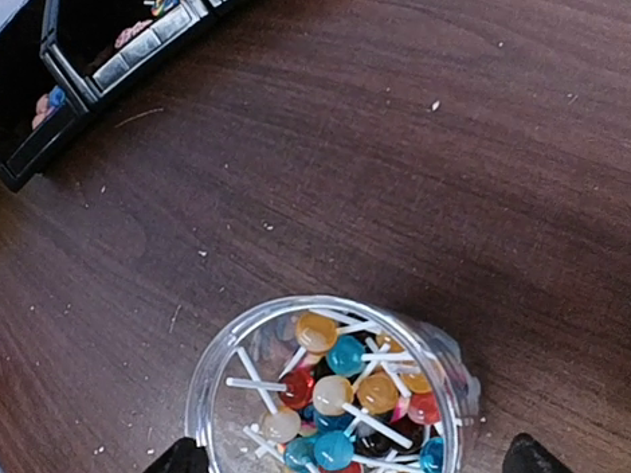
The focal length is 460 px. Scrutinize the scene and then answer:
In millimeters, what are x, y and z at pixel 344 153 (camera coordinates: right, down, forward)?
(16, -45, 247)

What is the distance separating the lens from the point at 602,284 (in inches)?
6.94

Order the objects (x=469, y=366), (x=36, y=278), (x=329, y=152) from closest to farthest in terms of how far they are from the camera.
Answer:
(x=469, y=366), (x=329, y=152), (x=36, y=278)

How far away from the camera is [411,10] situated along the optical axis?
25.3cm

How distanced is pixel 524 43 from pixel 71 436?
399mm

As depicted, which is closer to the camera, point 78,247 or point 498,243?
point 498,243

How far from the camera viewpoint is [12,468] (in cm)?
31.3

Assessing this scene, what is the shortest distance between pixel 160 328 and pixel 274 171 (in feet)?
0.396

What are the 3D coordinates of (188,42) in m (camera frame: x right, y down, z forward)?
(-0.103, -0.153, 0.331)

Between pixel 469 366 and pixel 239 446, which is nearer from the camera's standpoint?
pixel 239 446

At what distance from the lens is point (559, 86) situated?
0.671ft

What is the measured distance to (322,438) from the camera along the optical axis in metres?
0.147

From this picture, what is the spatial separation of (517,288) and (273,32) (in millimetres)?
229

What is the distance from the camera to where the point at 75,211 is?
13.30 inches

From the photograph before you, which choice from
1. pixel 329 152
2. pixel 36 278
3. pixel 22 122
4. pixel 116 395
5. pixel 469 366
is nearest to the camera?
pixel 469 366

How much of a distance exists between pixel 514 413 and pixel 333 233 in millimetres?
127

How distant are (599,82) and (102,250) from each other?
33.8 centimetres

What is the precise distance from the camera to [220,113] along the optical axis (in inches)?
11.57

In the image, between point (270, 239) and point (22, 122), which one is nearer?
point (270, 239)

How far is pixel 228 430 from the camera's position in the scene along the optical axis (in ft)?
0.469

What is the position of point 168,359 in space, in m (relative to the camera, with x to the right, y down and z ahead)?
(-0.091, 0.075, 0.264)

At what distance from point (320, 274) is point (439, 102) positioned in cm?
11.2

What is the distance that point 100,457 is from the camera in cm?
27.1
